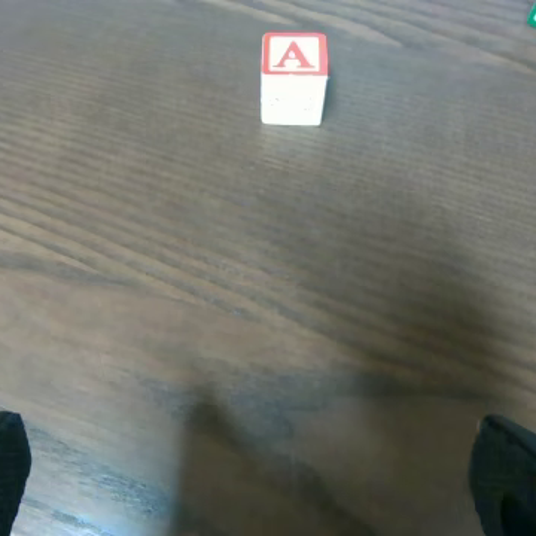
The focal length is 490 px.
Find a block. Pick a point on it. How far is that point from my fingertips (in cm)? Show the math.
Where the fingertips would meet: pixel (239, 440), depth: about 9.5 cm
Block: pixel (292, 51), depth: about 22.2 cm
Ahead = object depth - fingertip depth = 22.2 - 9.5 = 12.7 cm
Right of the fingertips: about 2.3 cm
Down from the fingertips: about -13.4 cm
Total distance = sqrt(ahead^2 + right^2 + down^2) = sqrt(12.7^2 + 2.3^2 + (-13.4)^2) = 18.6 cm
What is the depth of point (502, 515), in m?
0.08
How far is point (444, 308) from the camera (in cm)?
19.4
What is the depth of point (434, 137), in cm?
23.5
